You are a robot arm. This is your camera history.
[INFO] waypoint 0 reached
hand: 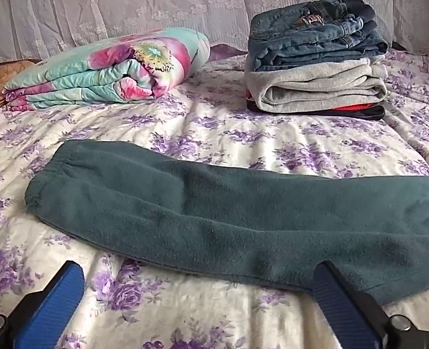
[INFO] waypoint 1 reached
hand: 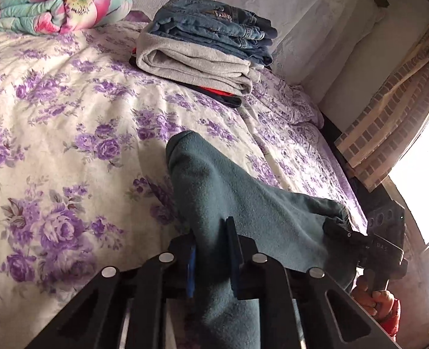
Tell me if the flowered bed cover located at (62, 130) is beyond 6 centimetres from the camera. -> Yes.
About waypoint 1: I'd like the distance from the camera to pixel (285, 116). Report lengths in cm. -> Close to 66.9 centimetres.
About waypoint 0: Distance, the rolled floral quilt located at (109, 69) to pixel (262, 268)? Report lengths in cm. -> approx 47.8 centimetres
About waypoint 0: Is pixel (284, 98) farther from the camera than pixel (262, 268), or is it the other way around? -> The farther one is pixel (284, 98).
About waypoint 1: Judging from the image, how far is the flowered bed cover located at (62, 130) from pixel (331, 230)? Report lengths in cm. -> About 31.5 centimetres apart.
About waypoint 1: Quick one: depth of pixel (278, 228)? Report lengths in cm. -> About 15.8 centimetres from the camera.
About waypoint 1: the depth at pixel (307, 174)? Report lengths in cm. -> I'd say 41.3 centimetres.
